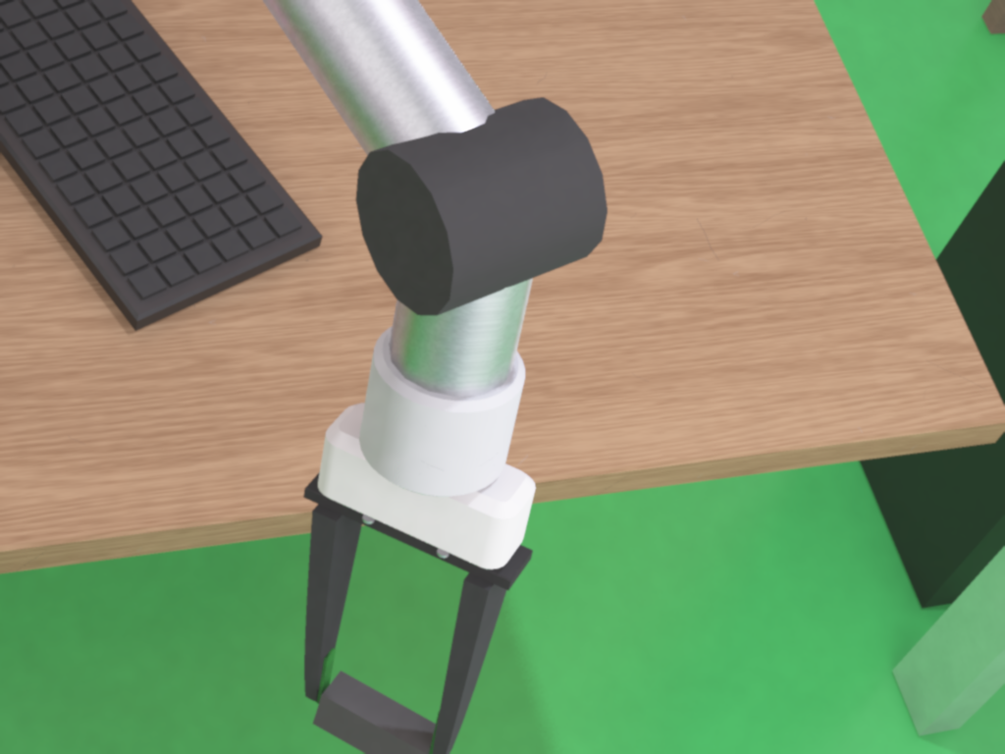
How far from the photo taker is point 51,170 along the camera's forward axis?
1.199 meters

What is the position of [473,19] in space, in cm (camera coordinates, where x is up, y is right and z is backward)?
(23.9, -1.9, -137.6)

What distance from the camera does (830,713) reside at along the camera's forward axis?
2117 millimetres

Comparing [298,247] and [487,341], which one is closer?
[487,341]

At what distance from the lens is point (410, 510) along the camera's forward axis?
0.815 metres

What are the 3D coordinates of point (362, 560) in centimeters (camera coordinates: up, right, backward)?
(-18.5, -14.1, -208.2)

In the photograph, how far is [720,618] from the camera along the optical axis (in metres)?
2.148

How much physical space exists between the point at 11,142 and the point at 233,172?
0.130m

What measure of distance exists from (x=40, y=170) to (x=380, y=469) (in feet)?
1.607

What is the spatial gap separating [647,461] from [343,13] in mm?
525

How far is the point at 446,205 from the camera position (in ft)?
2.302

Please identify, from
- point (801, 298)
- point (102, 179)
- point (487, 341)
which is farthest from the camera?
point (801, 298)

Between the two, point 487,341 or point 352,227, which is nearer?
point 487,341

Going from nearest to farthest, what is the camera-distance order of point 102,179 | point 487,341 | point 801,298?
point 487,341
point 102,179
point 801,298

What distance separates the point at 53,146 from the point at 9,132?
2.8cm

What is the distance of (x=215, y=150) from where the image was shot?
123.7cm

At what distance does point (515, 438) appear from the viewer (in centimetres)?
119.5

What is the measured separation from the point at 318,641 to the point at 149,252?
0.370m

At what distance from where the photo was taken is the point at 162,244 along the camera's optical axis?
118.9cm

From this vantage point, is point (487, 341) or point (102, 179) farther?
point (102, 179)

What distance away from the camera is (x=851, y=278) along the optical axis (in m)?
1.330

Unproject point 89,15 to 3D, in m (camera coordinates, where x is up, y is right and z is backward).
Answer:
(0.223, -0.255, -1.273)

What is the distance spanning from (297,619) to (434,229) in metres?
1.362
